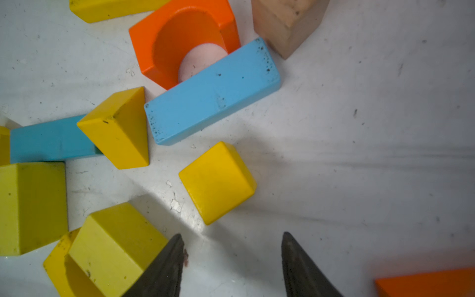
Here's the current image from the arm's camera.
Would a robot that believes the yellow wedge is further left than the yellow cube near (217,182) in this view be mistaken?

No.

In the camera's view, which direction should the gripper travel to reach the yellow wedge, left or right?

Left.

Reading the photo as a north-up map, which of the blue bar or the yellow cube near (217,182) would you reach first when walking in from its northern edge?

The blue bar.

